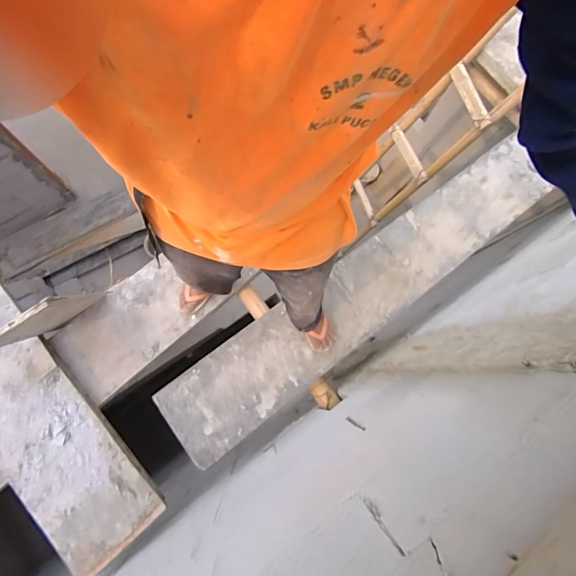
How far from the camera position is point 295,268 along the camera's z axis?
0.628 meters

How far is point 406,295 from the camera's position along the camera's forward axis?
1.445m

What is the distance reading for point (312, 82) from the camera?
21.0 cm

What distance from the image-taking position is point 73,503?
1.140 metres

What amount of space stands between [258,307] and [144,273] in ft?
1.536

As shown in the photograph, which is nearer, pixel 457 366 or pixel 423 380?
pixel 457 366

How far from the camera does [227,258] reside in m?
0.566

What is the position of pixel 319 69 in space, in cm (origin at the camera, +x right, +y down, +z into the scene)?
(1.8, -12.3, 20.2)

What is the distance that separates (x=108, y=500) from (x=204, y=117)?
1.327 m

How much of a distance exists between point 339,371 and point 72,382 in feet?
3.815

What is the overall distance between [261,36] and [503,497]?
0.442 metres

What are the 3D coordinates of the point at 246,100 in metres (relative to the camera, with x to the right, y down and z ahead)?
(-0.025, -0.112, 0.213)

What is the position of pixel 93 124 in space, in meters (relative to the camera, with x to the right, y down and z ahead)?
(-0.127, -0.107, 0.233)

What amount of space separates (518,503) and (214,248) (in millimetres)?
472

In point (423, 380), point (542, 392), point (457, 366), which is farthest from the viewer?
point (423, 380)

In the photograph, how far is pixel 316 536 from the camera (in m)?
0.534

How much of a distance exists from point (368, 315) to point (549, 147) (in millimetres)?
1195

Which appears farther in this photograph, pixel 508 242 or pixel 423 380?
pixel 508 242

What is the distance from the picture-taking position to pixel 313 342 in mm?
1341

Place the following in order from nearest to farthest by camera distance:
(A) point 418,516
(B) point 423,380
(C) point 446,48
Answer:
(C) point 446,48 → (A) point 418,516 → (B) point 423,380

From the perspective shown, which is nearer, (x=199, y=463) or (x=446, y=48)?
(x=446, y=48)

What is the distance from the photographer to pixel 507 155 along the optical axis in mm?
1715

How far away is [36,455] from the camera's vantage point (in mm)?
1164
